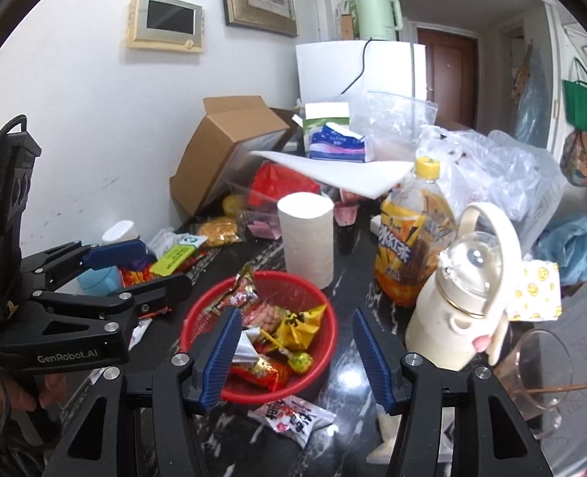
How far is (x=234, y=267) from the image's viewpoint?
0.428 metres

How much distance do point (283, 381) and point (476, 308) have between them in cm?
20.4

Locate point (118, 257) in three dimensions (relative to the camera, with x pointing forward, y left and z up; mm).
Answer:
(169, 146, -15)

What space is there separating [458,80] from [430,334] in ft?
12.307

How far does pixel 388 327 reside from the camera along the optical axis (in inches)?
11.65

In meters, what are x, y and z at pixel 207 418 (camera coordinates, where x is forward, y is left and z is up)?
(0.216, 0.100, -0.205)

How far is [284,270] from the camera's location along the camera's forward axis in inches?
16.19

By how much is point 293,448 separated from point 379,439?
9.0 centimetres

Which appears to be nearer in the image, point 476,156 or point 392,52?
point 476,156

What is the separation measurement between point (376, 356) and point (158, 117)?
0.592 metres

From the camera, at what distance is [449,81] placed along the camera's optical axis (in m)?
2.399

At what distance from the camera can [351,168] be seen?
46.2cm

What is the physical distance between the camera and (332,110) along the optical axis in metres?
0.614

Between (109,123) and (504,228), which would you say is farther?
(109,123)

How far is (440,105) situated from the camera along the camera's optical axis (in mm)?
2689

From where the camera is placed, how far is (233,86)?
0.646 meters

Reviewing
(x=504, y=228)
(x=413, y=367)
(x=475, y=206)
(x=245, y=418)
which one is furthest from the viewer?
(x=245, y=418)

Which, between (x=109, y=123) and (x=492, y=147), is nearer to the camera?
(x=109, y=123)

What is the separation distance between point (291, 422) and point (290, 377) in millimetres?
60

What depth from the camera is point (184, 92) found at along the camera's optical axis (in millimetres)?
494

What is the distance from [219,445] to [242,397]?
85 millimetres

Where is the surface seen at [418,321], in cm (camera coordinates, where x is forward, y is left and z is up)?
(22.1, -12.9, -8.5)

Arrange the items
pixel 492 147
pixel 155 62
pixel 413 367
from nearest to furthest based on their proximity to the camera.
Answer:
pixel 413 367 → pixel 155 62 → pixel 492 147
